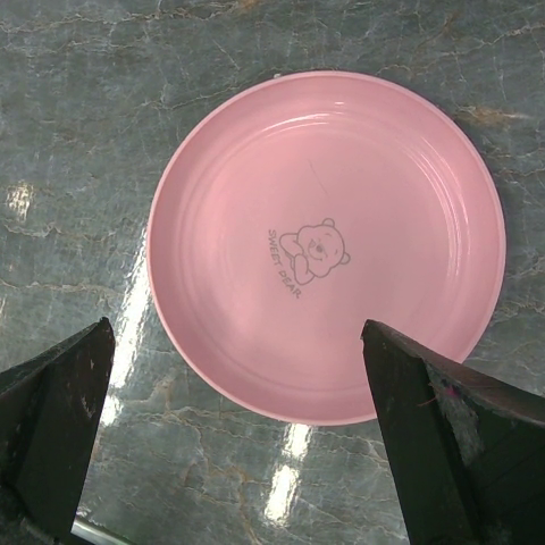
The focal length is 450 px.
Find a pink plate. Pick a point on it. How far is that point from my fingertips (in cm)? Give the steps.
Where the fingertips would meet: pixel (237, 335), depth ≈ 14.9 cm
Pink plate: pixel (327, 203), depth ≈ 26.9 cm
Ahead = object depth − fingertip depth = 26.9 − 14.9 = 12.0 cm
Right of the fingertips ≈ 5.3 cm
Down from the fingertips ≈ -6.3 cm
Distance = √(ahead² + right² + down²) = √(12.0² + 5.3² + (-6.3)²) = 14.6 cm
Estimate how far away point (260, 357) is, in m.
0.275
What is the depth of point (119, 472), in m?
0.302
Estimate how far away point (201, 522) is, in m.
0.290
